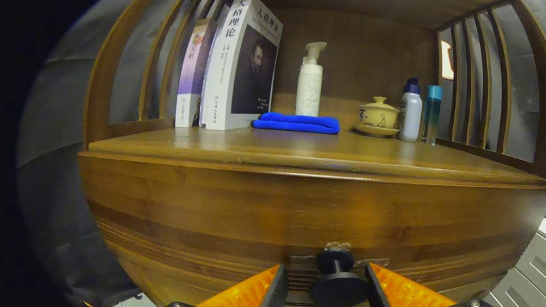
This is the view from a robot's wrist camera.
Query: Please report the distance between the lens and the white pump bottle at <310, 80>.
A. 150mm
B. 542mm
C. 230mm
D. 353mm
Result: D
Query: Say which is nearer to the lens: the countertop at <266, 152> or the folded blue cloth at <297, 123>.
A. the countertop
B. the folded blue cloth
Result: A
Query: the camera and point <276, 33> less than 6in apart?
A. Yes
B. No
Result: B
